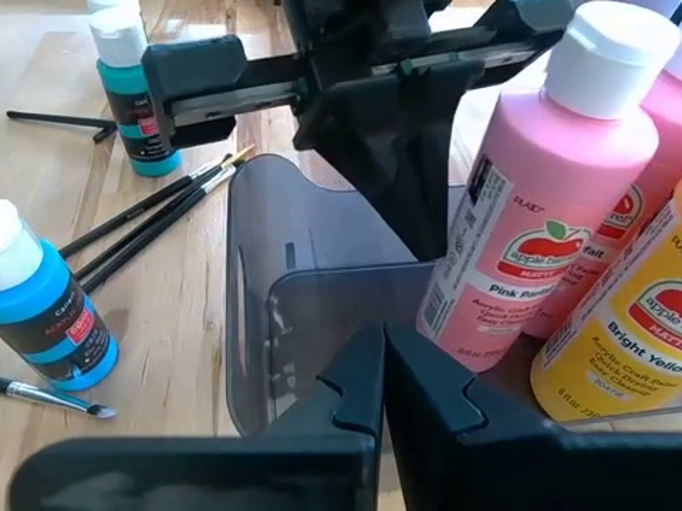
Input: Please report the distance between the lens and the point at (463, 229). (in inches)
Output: 6.8 inches
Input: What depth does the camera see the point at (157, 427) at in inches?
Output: 8.2 inches
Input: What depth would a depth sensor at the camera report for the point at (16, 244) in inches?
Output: 6.1 inches
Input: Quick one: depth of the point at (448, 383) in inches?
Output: 2.8 inches
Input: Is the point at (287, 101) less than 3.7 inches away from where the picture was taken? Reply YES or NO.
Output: NO
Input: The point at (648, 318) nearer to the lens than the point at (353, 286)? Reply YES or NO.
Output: YES
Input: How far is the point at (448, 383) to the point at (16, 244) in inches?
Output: 6.1 inches
